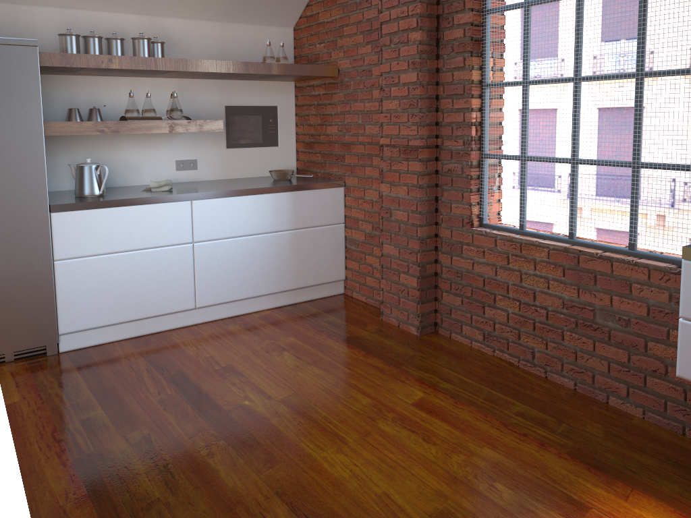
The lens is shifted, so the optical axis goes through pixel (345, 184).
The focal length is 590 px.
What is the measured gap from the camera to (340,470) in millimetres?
2250

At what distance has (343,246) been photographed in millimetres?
4464

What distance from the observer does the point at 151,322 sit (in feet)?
12.2

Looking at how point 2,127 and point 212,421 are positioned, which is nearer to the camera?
point 212,421

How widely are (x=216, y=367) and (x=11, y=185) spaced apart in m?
1.48

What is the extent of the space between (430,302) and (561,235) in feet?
3.02

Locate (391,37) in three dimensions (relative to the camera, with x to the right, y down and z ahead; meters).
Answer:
(0.28, -0.91, 3.66)

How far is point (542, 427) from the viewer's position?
2.54 meters

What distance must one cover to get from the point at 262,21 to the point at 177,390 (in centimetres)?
289

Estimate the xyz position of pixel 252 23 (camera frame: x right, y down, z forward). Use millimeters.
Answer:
(-732, -1261, 4648)

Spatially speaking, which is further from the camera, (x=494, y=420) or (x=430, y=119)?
(x=430, y=119)

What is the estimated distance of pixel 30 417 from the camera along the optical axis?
2.68m

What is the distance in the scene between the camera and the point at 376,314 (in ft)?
13.2

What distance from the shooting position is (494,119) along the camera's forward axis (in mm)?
3421

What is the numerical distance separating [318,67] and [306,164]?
92cm

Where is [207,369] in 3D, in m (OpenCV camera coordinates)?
(-0.74, 0.99, 3.17)

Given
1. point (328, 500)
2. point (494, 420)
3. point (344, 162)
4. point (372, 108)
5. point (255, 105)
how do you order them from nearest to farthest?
point (328, 500), point (494, 420), point (372, 108), point (344, 162), point (255, 105)

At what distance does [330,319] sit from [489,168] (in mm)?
1453

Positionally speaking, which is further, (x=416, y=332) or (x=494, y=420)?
(x=416, y=332)

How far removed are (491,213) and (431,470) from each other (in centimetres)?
164

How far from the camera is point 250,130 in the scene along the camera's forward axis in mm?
4732

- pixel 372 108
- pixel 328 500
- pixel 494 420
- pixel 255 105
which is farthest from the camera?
pixel 255 105

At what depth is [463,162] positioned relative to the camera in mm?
3410
